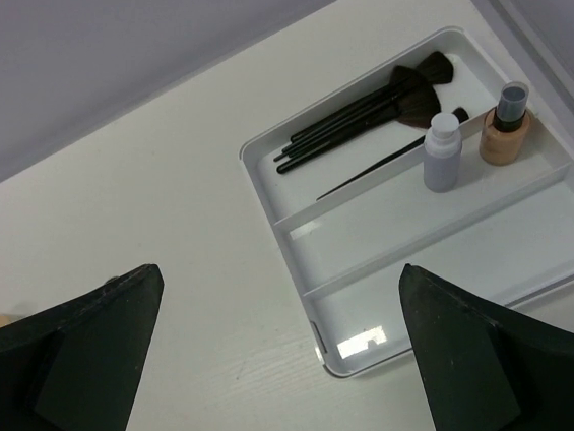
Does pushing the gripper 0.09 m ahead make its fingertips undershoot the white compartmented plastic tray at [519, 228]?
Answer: Yes.
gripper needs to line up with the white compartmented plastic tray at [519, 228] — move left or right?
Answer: Right.
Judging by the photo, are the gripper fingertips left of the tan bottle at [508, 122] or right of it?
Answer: Left.
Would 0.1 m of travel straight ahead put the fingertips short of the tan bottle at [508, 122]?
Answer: Yes.
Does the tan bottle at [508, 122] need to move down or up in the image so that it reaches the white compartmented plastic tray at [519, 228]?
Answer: Down.
